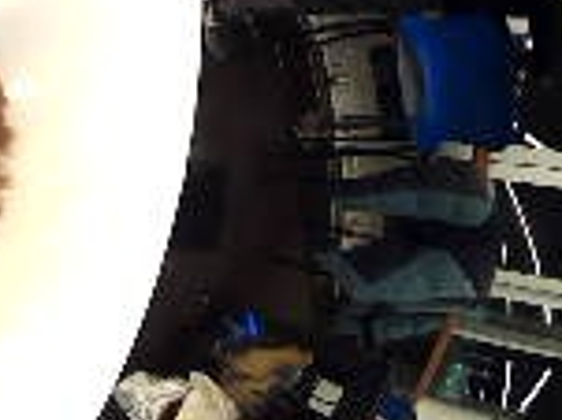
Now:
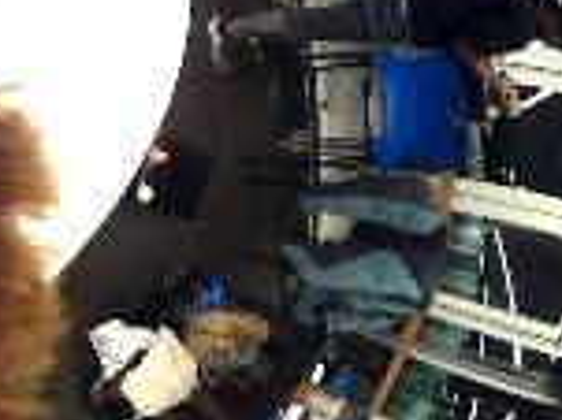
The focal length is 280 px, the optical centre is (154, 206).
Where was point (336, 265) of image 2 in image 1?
[385, 275]
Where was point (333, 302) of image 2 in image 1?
[380, 312]
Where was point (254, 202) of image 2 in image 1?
[274, 202]
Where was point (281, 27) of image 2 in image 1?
[288, 4]
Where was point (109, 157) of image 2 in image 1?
[76, 327]
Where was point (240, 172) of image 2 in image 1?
[254, 173]
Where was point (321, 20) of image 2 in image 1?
out of view
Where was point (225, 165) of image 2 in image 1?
[237, 168]
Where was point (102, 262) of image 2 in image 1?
hidden
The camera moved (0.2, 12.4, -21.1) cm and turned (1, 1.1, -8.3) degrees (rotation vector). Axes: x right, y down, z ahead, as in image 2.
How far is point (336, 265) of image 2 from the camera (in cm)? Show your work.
Same point in image 1: (385, 275)
Lens distortion: too large to triangulate
Depth by eye ≈ 98.0 cm
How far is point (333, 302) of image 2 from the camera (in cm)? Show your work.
Same point in image 1: (380, 312)
Lens distortion: too large to triangulate
Depth by eye ≈ 113.7 cm
